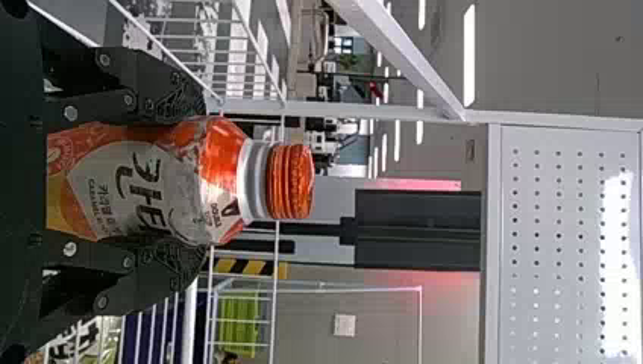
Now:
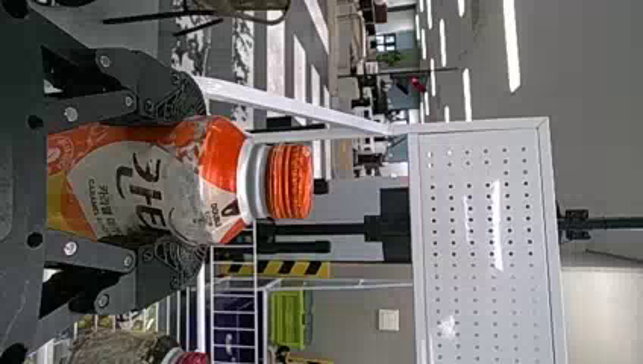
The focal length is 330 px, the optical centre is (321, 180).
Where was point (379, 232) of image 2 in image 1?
[356, 235]
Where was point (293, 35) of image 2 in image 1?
[258, 21]
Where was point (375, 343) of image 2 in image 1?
[329, 348]
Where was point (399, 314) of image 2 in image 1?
[356, 320]
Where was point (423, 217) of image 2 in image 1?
[503, 228]
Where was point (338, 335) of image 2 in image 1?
[291, 341]
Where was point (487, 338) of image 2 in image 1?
out of view
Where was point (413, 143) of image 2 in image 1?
[495, 136]
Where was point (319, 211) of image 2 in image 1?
hidden
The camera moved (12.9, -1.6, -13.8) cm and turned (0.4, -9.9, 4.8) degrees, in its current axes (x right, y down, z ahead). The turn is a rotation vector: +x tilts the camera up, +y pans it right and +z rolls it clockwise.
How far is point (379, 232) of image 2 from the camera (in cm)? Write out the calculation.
Match in image 1: (356, 235)
Lens distortion: small
Without the rotation = (356, 235) rotated by (-0.4, 9.9, -4.8) degrees = (420, 234)
Shift in x = 420 - 379 = 41 px
Pixels from centre = 420 - 321 = 99 px
Depth = (focal length × move right - pixels from centre × move ahead) / shift = (330 × 12.9 - 99 × (-13.8)) / 41 = (4257 - (-1366.2)) / 41 = 5623.2 / 41 = 137.2 cm
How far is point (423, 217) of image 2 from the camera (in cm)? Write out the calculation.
Match in image 1: (503, 228)
Lens distortion: small
Without the rotation = (503, 228) rotated by (-0.4, 9.9, -4.8) degrees = (590, 217)
Shift in x = 590 - 423 = 167 px
Pixels from centre = 590 - 321 = 269 px
Depth = (focal length × move right - pixels from centre × move ahead) / shift = (330 × 12.9 - 269 × (-13.8)) / 167 = (4257 - (-3712.2)) / 167 = 7969.2 / 167 = 47.7 cm
